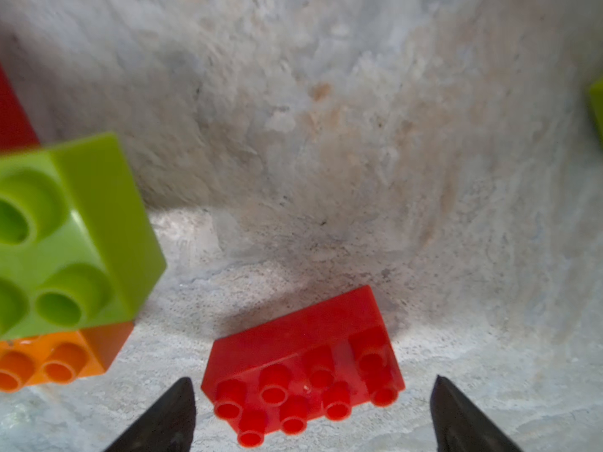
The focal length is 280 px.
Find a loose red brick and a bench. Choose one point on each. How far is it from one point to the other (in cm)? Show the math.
Loose red brick: pixel (301, 367), depth ≈ 9.2 cm
Bench: pixel (354, 135), depth ≈ 8.1 cm
Offset in the image plane ≈ 6.8 cm
Depth offset = 9.2 − 8.1 = 1.1 cm
Straight-line distance = √(offset in the image plane² + depth offset²) = √(6.8² + 1.1²) = 6.9 cm
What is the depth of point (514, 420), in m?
0.142
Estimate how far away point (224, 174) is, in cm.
8.4
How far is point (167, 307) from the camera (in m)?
0.102
